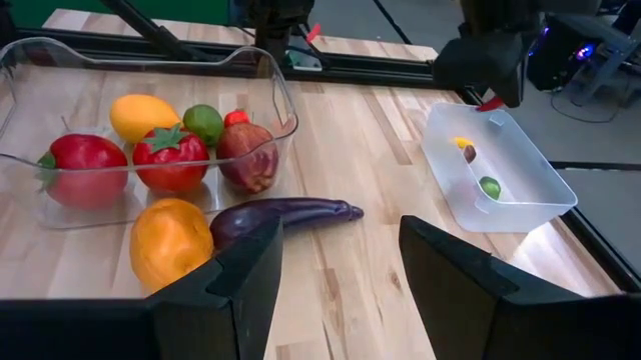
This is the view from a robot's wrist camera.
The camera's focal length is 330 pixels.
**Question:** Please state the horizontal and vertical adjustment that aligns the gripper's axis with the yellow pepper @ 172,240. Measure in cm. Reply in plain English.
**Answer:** To line the gripper up with the yellow pepper @ 172,240 in its own frame, it should move 12.4 cm to the left and 7.9 cm down.

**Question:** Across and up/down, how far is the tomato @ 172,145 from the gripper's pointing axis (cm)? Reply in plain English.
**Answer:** The alignment correction needed for the tomato @ 172,145 in the tool frame is 14.9 cm to the left and 2.4 cm down.

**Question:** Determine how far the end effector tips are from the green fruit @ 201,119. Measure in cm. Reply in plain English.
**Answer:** The green fruit @ 201,119 is located 31.6 cm from the end effector's fingertips.

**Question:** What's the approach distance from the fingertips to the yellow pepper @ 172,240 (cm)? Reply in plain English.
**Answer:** Along the tool axis, the yellow pepper @ 172,240 sits beyond the tool tip by 12.3 cm.

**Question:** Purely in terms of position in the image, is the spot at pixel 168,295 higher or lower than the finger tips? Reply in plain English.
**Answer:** In the image, the spot at pixel 168,295 appears lower than the finger tips.

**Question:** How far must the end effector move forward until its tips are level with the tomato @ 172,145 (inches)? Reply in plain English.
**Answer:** The approach depth from the fingertips to the tomato @ 172,145 is about 8.0 in.

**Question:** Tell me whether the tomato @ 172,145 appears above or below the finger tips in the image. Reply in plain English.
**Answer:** In the image, the tomato @ 172,145 is above the finger tips.

